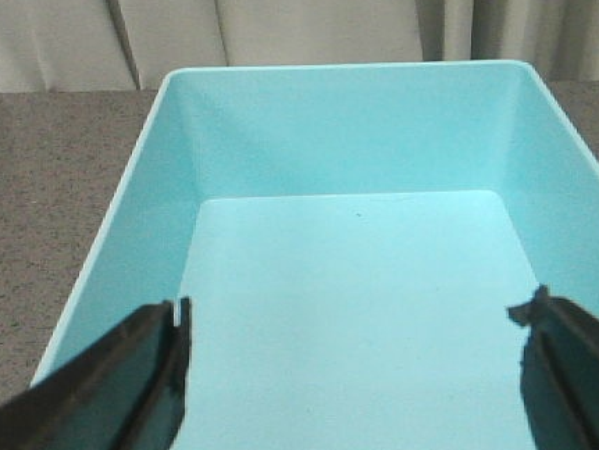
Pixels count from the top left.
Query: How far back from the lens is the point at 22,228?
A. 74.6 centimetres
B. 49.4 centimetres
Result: B. 49.4 centimetres
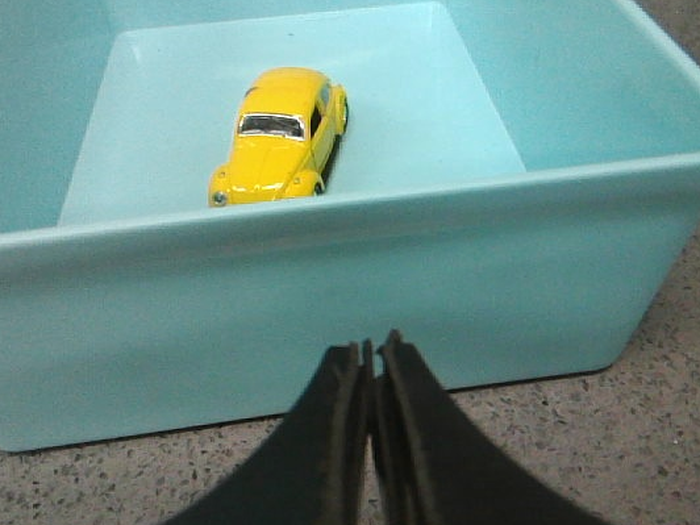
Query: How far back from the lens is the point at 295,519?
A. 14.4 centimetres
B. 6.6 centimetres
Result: B. 6.6 centimetres
